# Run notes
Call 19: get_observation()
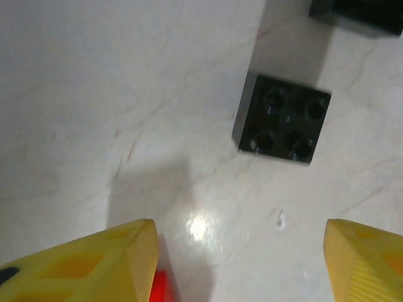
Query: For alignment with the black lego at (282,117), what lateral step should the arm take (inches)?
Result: 0.7 to the right
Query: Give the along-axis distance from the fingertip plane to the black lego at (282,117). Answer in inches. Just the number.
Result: 1.5
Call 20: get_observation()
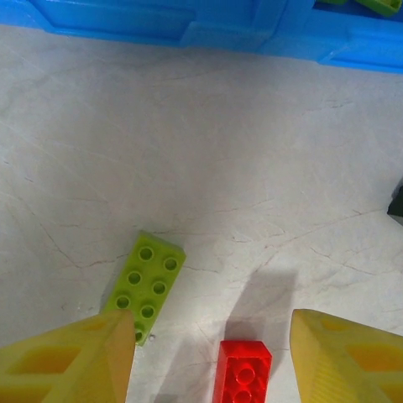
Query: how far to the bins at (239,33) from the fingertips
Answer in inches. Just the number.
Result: 5.4
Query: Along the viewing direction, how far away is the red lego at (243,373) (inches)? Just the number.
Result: 8.5
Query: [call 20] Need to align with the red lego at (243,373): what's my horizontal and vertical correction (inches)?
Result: 0.9 to the right, 4.9 down
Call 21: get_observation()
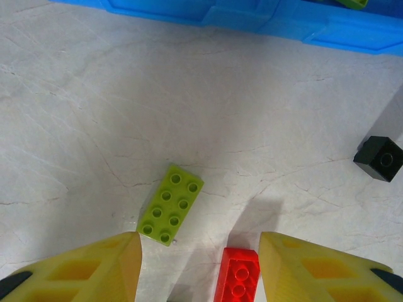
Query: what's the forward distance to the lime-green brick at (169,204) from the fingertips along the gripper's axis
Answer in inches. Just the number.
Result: 3.8
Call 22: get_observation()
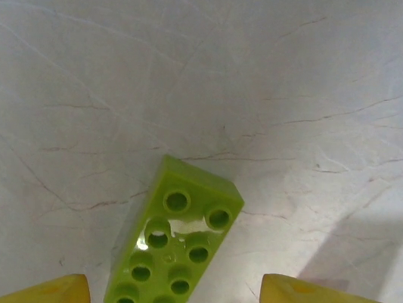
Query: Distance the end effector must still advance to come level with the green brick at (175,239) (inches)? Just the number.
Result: 0.8
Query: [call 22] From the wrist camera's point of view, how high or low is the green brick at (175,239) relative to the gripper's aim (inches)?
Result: 0.2 up
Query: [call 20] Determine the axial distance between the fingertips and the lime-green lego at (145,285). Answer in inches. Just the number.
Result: 3.5
